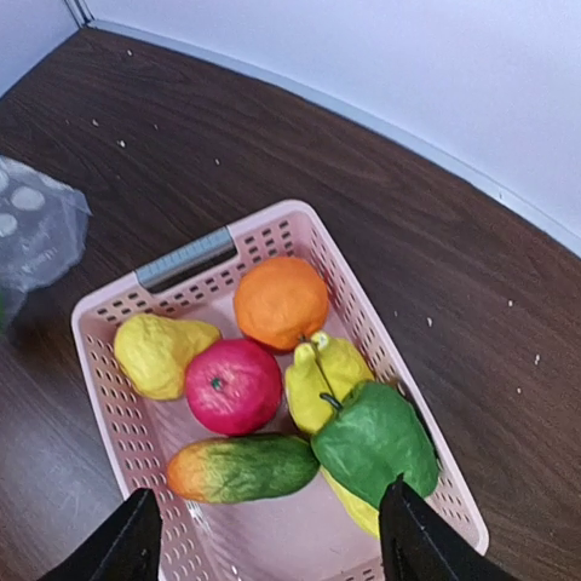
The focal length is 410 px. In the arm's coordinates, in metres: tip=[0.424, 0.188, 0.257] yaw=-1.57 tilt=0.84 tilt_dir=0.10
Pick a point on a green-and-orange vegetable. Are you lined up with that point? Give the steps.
Green-and-orange vegetable: at (242, 467)
Where the gripper would land if lowered straight down: (299, 477)
Gap right in the picture ≈ -0.039 m
Gap up in the picture ≈ 0.008 m
Picture right, in the arm's axes = (cos(yaw), sin(yaw)) = (cos(-1.57), sin(-1.57)) = (0.001, -1.000)
Picture up, in the arm's axes = (-sin(yaw), cos(yaw)) = (1.000, 0.001)
Move = gap right · picture right + gap up · picture up = -0.039 · (0.001, -1.000) + 0.008 · (1.000, 0.001) = (0.008, 0.039) m
Goal = tip + move = (0.424, 0.188) + (0.008, 0.039) = (0.432, 0.227) m
Length of the move = √(0.008² + 0.039²) = 0.040 m
Lined up (within 0.02 m)? 0.040 ≥ 0.02, so no
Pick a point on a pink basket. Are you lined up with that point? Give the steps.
Pink basket: at (101, 351)
Where the gripper would land if lowered straight down: (299, 477)
Gap right in the picture ≈ -0.157 m
Gap up in the picture ≈ 0.096 m
Picture right, in the arm's axes = (cos(yaw), sin(yaw)) = (cos(-1.57), sin(-1.57)) = (0.001, -1.000)
Picture up, in the arm's axes = (-sin(yaw), cos(yaw)) = (1.000, 0.001)
Move = gap right · picture right + gap up · picture up = -0.157 · (0.001, -1.000) + 0.096 · (1.000, 0.001) = (0.096, 0.157) m
Goal = tip + move = (0.424, 0.188) + (0.096, 0.157) = (0.520, 0.345) m
Length of the move = √(0.096² + 0.157²) = 0.184 m
Lined up (within 0.02 m)? 0.184 ≥ 0.02, so no
